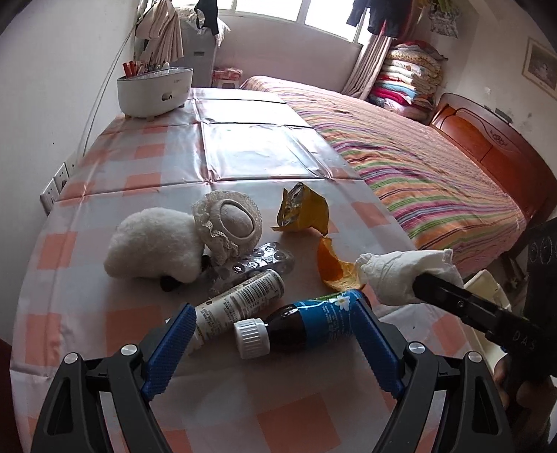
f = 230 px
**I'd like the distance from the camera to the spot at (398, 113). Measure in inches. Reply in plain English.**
The estimated depth of the spot at (398, 113) from the camera is 80.2in.

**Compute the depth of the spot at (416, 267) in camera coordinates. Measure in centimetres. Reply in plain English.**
The camera is separated from the spot at (416, 267) by 13.6cm.

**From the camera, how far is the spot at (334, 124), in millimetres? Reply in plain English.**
From the lens, the spot at (334, 124) is about 664mm away.

